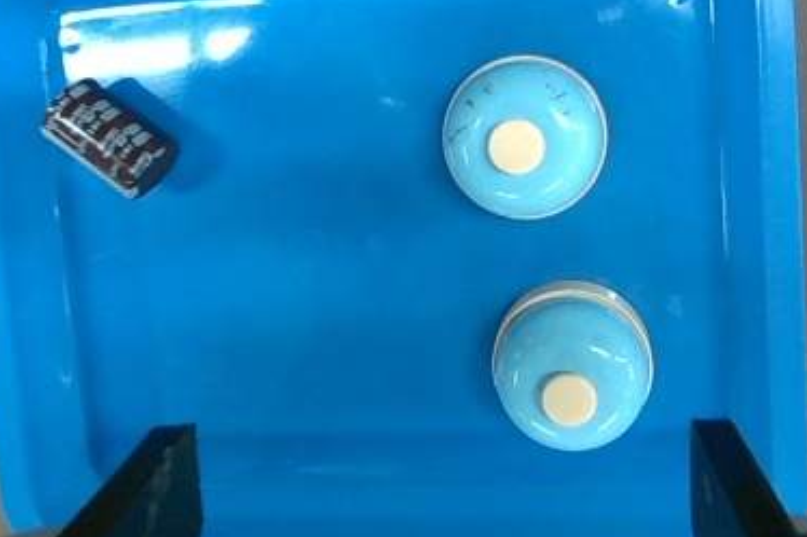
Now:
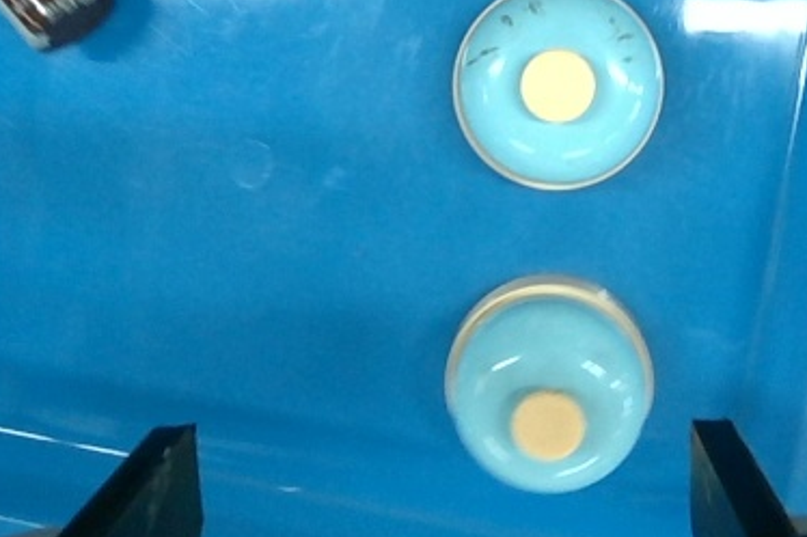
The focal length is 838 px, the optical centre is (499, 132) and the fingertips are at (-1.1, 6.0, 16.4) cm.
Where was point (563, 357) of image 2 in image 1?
[572, 346]
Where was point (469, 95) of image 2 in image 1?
[457, 164]
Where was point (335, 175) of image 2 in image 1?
[374, 241]
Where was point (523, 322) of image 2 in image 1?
[537, 325]
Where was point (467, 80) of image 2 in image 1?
[452, 153]
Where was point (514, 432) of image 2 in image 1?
[546, 408]
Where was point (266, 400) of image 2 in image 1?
[360, 418]
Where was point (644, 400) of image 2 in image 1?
[645, 363]
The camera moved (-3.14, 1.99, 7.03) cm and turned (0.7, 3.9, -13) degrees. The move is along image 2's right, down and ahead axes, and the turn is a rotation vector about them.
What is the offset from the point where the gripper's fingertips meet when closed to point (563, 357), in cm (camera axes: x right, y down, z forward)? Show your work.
In image 1: (572, 346)
Lens distortion: small
Without the rotation = (572, 346) rotated by (-0.7, -3.9, 13) degrees = (464, 361)
Parallax in x = 464 - 563 = -99 px
Pixels from centre = 464 - 499 = -35 px
Depth = (focal length * move right - pixels from centre * move ahead) / parallax = (838 * (-3.14) - (-35) * 7.03) / (-99) = (-2631.32 - (-246.05)) / (-99) = -2385.27 / (-99) = 24.1 cm
Right of the camera = (x - centre x) * depth / focal length = (563 - 499) * 24.1 / 838 = 1.8 cm
Down from the camera = (y - centre y) * depth / focal length = (357 - 132) * 24.1 / 838 = 6.5 cm
Offset = (right, down, depth) - fingertips = (1.8, 6.5, 24.1) - (-1.1, 6.0, 16.4) = (2.9, 0.5, 7.7) cm
Between the fingers? no
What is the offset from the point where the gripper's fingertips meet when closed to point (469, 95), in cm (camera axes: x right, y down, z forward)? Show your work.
In image 1: (457, 164)
Lens distortion: small
Without the rotation = (457, 164) rotated by (-0.7, -3.9, 13) degrees = (393, 158)
Parallax in x = 393 - 469 = -76 px
Pixels from centre = 393 - 499 = -106 px
Depth = (focal length * move right - pixels from centre * move ahead) / parallax = (838 * (-3.14) - (-106) * 7.03) / (-76) = (-2631.32 - (-745.18)) / (-76) = -1886.14 / (-76) = 24.8 cm
Right of the camera = (x - centre x) * depth / focal length = (469 - 499) * 24.8 / 838 = -0.9 cm
Down from the camera = (y - centre y) * depth / focal length = (95 - 132) * 24.8 / 838 = -1.1 cm
Offset = (right, down, depth) - fingertips = (-0.9, -1.1, 24.8) - (-1.1, 6.0, 16.4) = (0.2, -7.1, 8.4) cm
Between the fingers? no
